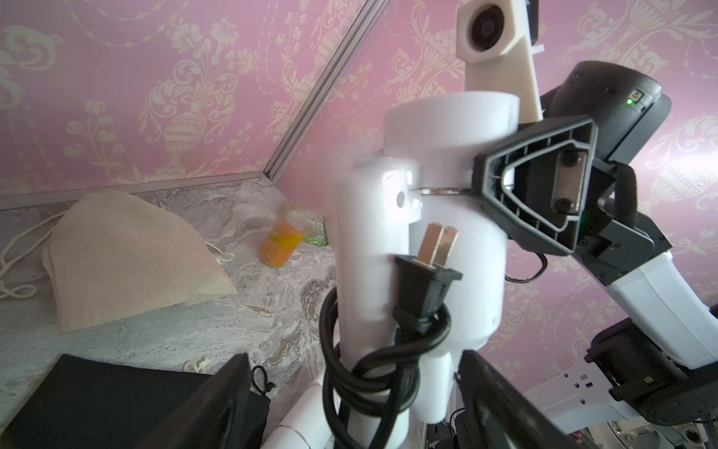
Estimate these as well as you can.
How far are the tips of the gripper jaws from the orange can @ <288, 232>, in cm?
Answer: about 44 centimeters
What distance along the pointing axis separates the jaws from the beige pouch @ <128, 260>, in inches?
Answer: about 8 inches
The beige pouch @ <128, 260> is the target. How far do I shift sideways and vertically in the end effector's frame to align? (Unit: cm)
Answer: 30 centimeters to the left / 10 centimeters down
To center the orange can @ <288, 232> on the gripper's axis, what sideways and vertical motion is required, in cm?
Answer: 14 centimeters to the left / 16 centimeters down
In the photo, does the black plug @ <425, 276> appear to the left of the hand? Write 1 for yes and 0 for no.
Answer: 0
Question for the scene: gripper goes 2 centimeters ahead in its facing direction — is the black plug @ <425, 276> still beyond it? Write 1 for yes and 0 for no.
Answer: 0
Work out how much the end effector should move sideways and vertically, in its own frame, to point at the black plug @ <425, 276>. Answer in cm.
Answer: 2 centimeters to the right / 3 centimeters up
